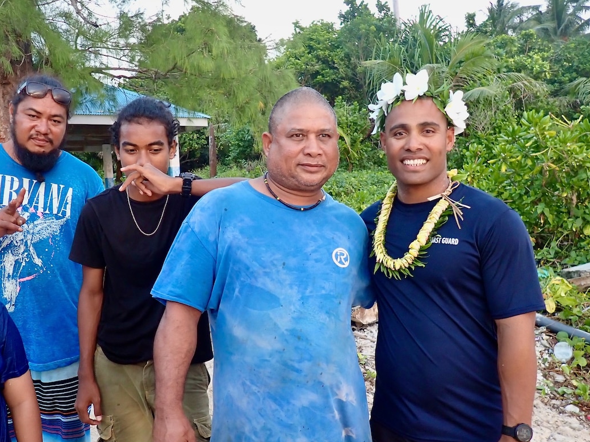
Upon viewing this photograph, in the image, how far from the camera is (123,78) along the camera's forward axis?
730cm

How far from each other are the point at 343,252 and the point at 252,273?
335 mm

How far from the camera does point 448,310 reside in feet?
6.29

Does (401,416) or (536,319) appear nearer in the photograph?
(401,416)

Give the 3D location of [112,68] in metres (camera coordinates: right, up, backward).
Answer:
(-2.36, 1.97, -7.05)

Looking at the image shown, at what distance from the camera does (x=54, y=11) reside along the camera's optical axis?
20.9ft

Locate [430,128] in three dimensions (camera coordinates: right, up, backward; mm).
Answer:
(487, 334, -2064)

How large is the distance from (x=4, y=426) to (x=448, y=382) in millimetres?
1551

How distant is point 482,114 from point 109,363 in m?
13.9

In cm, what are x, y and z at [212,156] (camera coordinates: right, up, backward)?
(-310, 242, -2053)

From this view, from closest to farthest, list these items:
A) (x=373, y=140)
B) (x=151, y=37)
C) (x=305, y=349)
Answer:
(x=305, y=349) < (x=151, y=37) < (x=373, y=140)

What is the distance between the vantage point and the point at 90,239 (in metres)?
2.25

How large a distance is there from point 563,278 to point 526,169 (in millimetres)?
1423

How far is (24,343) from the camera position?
2.46m

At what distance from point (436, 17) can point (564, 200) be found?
952 centimetres

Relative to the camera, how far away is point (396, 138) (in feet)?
6.89

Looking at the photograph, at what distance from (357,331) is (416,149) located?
3933 mm

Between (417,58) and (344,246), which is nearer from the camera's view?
(344,246)

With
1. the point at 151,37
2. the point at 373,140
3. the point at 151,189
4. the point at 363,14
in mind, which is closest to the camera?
the point at 151,189

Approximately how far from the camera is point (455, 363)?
190 centimetres

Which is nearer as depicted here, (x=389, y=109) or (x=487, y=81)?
(x=389, y=109)

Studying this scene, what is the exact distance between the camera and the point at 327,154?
1.99m

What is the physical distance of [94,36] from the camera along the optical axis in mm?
6580
